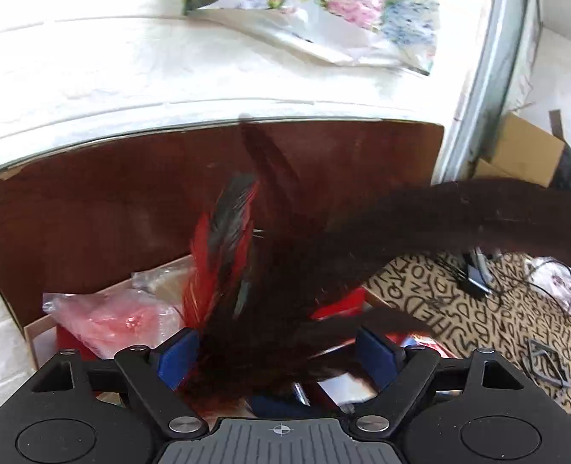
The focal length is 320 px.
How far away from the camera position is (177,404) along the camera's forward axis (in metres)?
0.065

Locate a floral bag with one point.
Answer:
[330,13]

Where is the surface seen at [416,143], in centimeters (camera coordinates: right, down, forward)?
(26.9, -18.5, 60.4)

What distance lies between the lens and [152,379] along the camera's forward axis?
2.94 inches

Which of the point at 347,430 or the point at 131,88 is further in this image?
the point at 131,88

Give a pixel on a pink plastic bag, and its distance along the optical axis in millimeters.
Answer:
[113,320], 173 millimeters

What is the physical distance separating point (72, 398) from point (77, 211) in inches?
7.60

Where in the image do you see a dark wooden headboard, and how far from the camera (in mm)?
[104,205], 225 mm

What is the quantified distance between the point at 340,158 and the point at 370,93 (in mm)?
132

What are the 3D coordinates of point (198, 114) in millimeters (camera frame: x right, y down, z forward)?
(-78, -107, 269)

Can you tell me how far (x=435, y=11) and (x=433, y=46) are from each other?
0.076 meters

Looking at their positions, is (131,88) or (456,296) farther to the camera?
(456,296)

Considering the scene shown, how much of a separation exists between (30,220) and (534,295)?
0.891 metres

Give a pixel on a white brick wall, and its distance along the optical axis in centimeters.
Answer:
[53,77], 15.7 centimeters

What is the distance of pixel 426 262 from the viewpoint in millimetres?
581

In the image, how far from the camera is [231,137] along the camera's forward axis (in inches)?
11.29

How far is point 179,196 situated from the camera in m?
0.278

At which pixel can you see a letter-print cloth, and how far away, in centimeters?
(479, 320), 47.6 centimeters

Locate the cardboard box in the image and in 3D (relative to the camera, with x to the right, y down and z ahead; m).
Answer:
(37, 341), at (-0.215, 0.090, 0.202)

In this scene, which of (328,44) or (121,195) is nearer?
(121,195)

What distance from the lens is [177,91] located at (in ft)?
0.792

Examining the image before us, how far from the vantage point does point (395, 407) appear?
64 mm

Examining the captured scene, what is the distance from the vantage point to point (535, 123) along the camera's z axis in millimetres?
1168
